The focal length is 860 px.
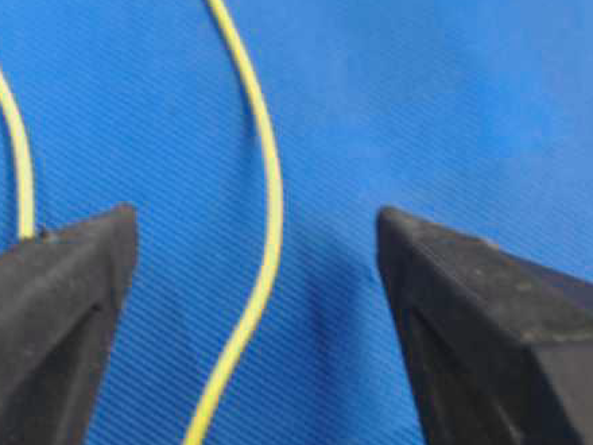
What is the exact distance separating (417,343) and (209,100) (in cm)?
7.0

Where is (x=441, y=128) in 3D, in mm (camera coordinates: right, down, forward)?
(32, -21, 193)

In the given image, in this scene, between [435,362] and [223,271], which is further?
[223,271]

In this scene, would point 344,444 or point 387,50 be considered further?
point 387,50

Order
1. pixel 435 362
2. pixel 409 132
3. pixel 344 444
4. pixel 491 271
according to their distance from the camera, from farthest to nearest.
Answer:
pixel 409 132 → pixel 344 444 → pixel 435 362 → pixel 491 271

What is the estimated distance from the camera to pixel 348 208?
18.2cm

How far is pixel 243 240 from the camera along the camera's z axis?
173 millimetres

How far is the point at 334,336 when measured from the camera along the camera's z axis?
6.81 inches

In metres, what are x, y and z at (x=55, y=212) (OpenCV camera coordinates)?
(-0.047, -0.002, 0.165)

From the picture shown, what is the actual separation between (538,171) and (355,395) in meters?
0.067

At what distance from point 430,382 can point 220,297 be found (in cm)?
4.9

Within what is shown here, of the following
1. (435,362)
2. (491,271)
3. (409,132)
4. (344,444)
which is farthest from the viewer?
(409,132)

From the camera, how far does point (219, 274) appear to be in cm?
17.0

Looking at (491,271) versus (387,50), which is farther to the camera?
(387,50)

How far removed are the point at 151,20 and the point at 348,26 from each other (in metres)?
0.045

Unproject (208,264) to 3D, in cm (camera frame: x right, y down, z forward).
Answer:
(-1.8, 0.8, 17.0)

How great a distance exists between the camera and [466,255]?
4.79 inches

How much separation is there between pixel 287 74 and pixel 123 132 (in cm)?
4.0

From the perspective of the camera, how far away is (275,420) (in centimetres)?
16.6

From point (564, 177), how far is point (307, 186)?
59 millimetres

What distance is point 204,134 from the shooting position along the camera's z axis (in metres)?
0.177

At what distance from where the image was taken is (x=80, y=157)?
169 mm

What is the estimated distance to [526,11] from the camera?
8.16 inches
